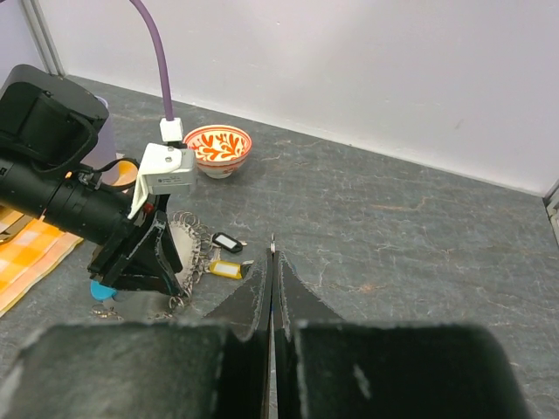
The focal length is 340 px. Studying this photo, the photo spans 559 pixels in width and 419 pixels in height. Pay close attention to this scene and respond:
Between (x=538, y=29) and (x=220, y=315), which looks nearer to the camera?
(x=220, y=315)

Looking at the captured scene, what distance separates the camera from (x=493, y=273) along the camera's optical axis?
1.586 feet

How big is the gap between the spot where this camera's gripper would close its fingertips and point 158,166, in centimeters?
17.8

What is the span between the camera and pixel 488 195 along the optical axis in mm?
614

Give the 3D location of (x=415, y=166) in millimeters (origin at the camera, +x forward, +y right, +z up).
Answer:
(664, 268, 86)

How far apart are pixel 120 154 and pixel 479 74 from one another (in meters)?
0.646

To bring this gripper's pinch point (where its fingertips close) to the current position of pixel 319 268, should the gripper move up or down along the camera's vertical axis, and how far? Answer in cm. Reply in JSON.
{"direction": "down", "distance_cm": 5.9}

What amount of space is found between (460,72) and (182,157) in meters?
0.519

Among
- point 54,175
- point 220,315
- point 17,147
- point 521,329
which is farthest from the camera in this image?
point 521,329

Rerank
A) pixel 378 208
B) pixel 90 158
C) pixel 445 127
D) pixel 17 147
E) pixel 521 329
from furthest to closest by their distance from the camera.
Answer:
pixel 445 127 → pixel 378 208 → pixel 90 158 → pixel 521 329 → pixel 17 147

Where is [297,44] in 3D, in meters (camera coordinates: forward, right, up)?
(0.645, 0.037, 0.316)

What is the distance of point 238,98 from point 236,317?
0.741 m

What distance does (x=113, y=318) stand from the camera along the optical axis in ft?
1.295

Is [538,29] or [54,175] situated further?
[538,29]

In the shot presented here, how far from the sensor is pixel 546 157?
61.4cm

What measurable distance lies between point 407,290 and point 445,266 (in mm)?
80

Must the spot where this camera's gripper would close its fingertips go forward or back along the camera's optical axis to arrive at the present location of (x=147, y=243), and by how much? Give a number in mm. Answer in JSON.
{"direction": "forward", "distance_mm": 179}

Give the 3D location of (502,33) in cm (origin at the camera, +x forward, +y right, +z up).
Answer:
(52.5, 34.9, 27.5)

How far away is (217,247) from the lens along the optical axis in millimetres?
482

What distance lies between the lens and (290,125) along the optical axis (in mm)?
748

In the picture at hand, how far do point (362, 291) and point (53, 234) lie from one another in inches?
16.99

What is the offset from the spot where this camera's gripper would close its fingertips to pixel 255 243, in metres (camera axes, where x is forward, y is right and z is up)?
(0.344, -0.031, -0.026)

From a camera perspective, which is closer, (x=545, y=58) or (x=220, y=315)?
(x=220, y=315)

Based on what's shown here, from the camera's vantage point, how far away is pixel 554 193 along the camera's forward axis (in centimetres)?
63.5

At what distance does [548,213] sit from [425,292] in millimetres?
346

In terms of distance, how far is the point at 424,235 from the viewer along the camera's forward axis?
1.736 feet

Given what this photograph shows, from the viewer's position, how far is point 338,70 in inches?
25.53
